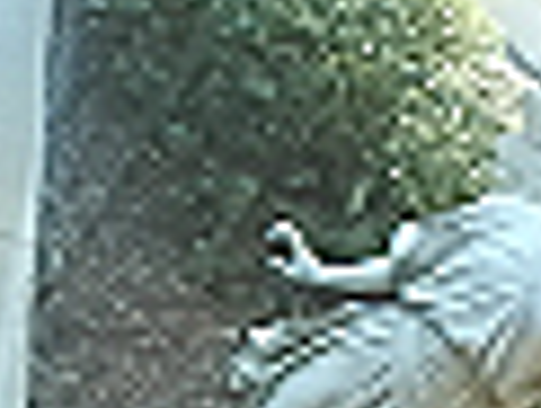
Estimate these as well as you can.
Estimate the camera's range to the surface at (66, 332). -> I'd say 1.938 meters.
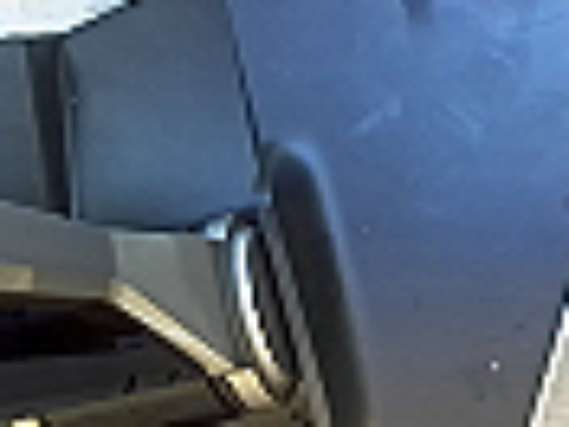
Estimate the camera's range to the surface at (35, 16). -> I'd say 0.803 meters.
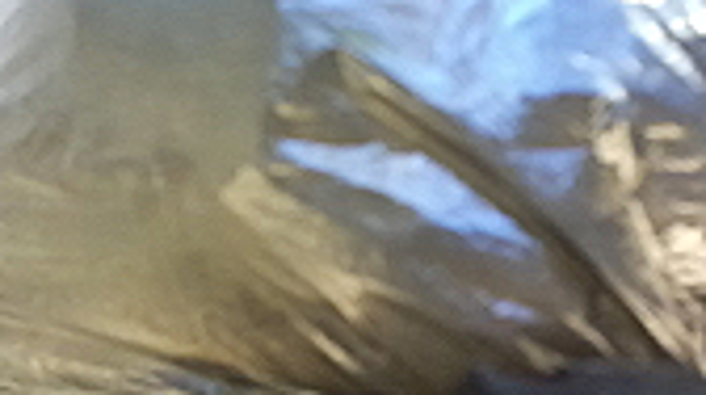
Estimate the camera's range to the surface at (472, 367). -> I'd say 0.233 meters.
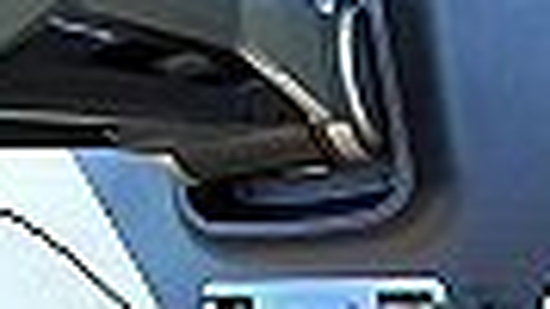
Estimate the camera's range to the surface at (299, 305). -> I'd say 0.478 meters.
